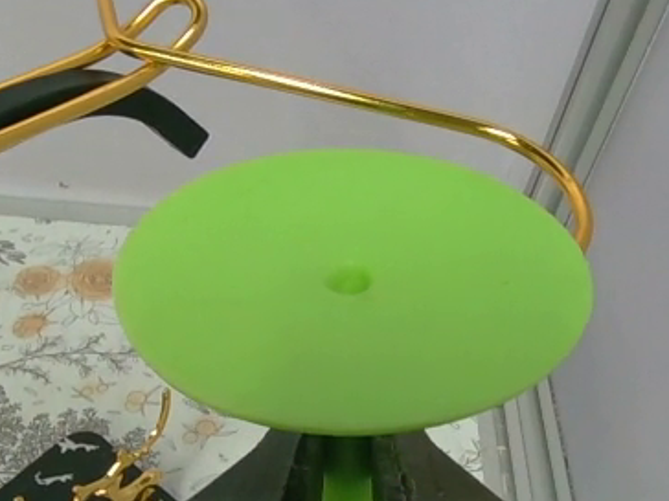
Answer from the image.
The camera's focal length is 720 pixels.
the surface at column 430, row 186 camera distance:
13.2 centimetres.
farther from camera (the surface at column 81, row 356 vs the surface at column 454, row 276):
The surface at column 81, row 356.
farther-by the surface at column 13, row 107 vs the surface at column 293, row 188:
4.5 centimetres.
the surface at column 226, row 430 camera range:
42.8 centimetres.
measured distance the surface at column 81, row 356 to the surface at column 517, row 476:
28.7 centimetres.
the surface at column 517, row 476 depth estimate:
44.5 centimetres.
